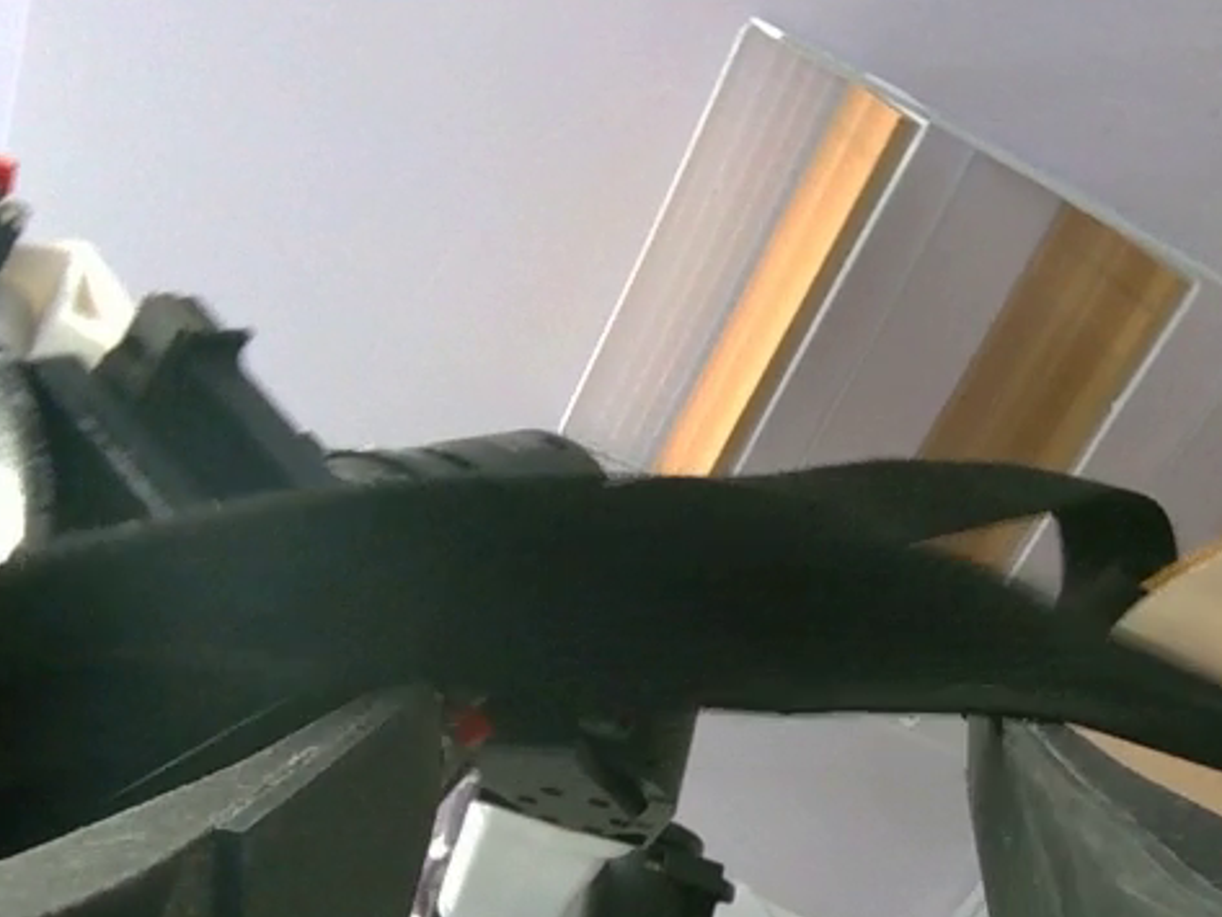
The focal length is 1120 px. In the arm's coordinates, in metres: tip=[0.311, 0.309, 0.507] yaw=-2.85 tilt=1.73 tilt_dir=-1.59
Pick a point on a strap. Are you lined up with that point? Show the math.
Strap: pixel (662, 574)
Where the gripper would land if lowered vertically: right of the image
Gap right in the image ≈ 0.019 m, ignoring height (the point only appears left of the landing spot because of the viewpoint)
Gap up in the image ≈ -0.008 m
Image right, in the arm's axes = (cos(yaw), sin(yaw)) = (cos(-2.85), sin(-2.85)) = (-0.958, -0.287)
Image up, in the arm's axes = (-sin(yaw), cos(yaw)) = (0.287, -0.958)
Move = gap right * image right + gap up * image up = 0.019 * (-0.958, -0.287) + (-0.008) * (0.287, -0.958) = (-0.020, 0.002) m
Goal = tip + move = (0.311, 0.309) + (-0.020, 0.002) = (0.291, 0.311) m
Length of the move = sqrt((-0.020)^2 + 0.002^2) = 0.02010 m
Lined up (within 0.02 m)? 0.02010 >= 0.02, so no
